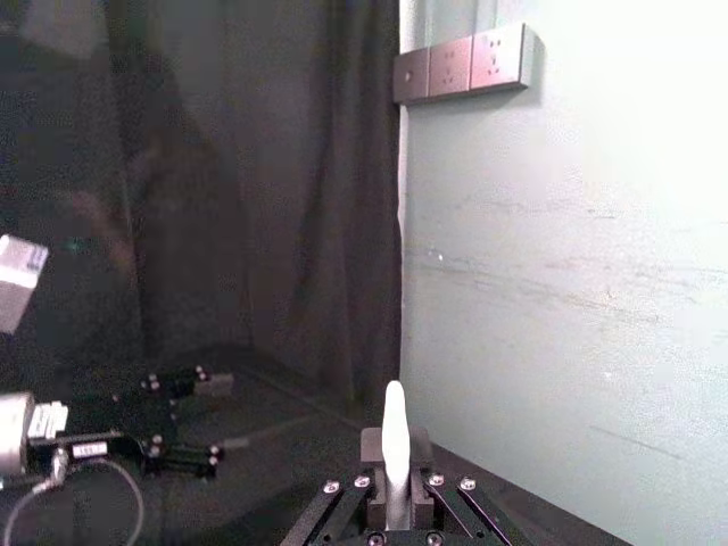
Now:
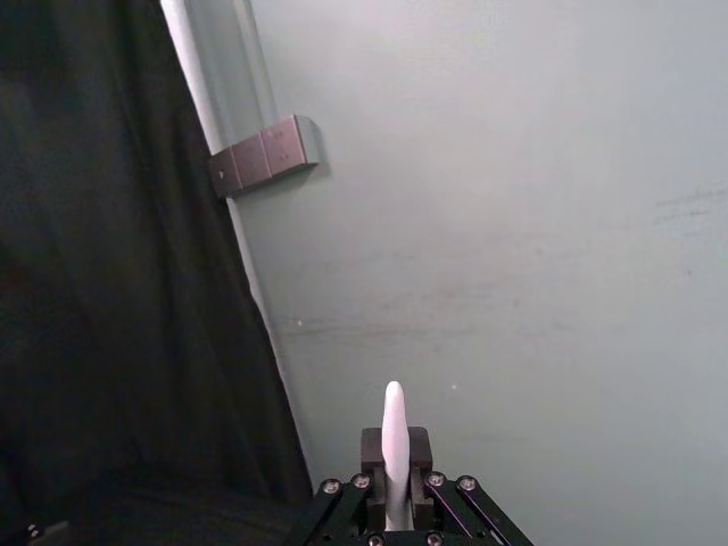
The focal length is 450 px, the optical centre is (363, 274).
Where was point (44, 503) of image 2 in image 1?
[163, 351]
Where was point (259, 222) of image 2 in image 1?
[430, 139]
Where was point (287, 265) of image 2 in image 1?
[447, 193]
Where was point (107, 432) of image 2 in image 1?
[228, 306]
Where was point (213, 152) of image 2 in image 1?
[403, 50]
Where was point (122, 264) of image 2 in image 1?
[284, 144]
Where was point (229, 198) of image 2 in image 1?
[403, 106]
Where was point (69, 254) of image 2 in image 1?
[241, 118]
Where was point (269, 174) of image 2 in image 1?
[466, 87]
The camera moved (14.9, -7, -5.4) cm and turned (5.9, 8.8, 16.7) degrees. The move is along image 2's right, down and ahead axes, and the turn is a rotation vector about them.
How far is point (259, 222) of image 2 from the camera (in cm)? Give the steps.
In image 1: (430, 139)
Lens distortion: small
With the camera's turn undone = (430, 139) rotated by (-5.9, -8.8, -16.7) degrees = (327, 185)
Shift in x = 327 − 259 = 68 px
Pixels from centre = 327 − 363 = -36 px
Depth = (focal length × move right − pixels from centre × move ahead) / shift = (450 × 14.9 − (-36) × (-5.4)) / 68 = (6705 − 194.4) / 68 = 6510.6 / 68 = 95.7 cm
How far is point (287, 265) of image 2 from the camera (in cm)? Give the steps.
In image 1: (447, 193)
Lens distortion: small
With the camera's turn undone = (447, 193) rotated by (-5.9, -8.8, -16.7) degrees = (358, 230)
Shift in x = 358 − 287 = 71 px
Pixels from centre = 358 − 363 = -5 px
Depth = (focal length × move right − pixels from centre × move ahead) / shift = (450 × 14.9 − (-5) × (-5.4)) / 71 = (6705 − 27) / 71 = 6678 / 71 = 94.1 cm
